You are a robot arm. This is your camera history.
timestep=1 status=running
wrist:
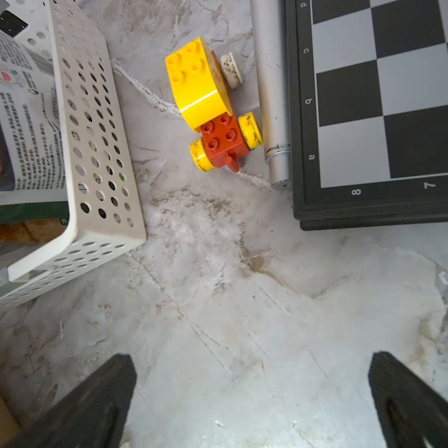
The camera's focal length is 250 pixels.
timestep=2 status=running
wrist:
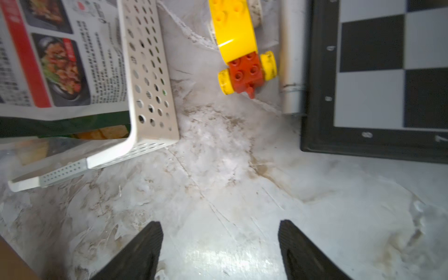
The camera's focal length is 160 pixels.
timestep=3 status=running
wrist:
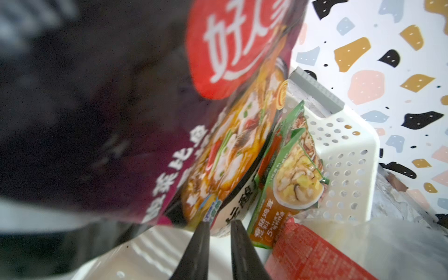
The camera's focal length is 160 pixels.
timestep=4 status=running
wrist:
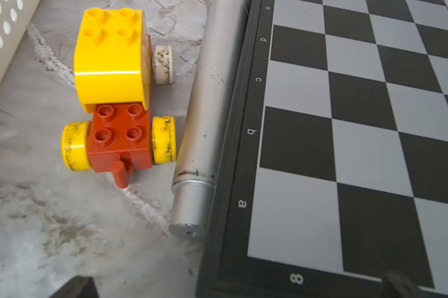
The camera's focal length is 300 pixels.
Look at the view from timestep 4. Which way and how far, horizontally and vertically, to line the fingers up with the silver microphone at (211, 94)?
1.9 cm left, then 1.7 cm up.
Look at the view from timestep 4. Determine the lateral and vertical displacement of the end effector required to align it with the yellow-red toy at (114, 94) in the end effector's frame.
6.6 cm left, then 3.0 cm up.
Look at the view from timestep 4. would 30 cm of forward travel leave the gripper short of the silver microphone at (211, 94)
Nope.
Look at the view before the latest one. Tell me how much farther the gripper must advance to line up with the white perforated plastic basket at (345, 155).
Approximately 14.0 cm.
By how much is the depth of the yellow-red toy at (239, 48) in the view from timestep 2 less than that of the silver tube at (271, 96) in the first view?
5.7 cm.
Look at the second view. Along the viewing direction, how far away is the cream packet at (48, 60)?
Approximately 10.6 cm.
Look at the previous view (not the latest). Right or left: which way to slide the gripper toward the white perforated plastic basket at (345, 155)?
Right.
